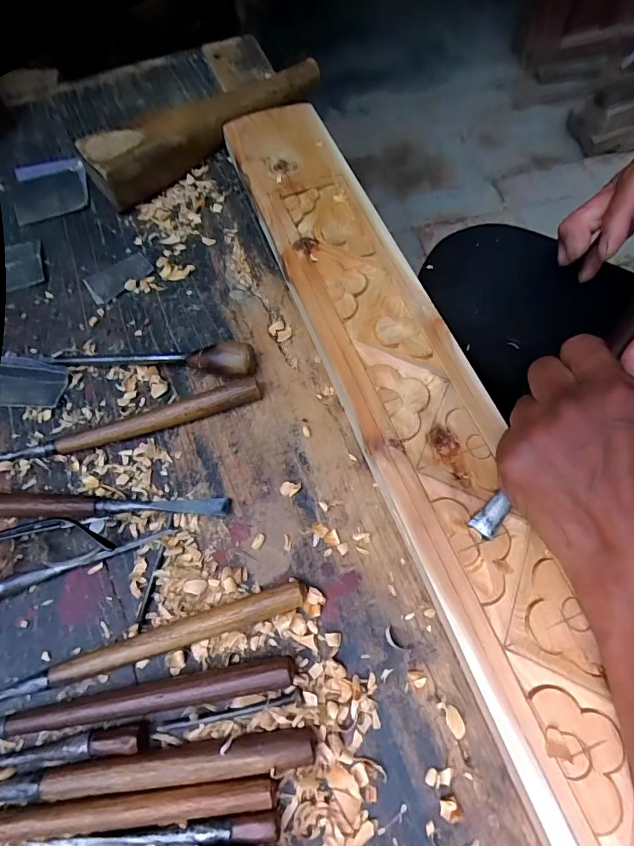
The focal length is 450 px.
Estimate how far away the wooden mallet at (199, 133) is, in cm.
47.5
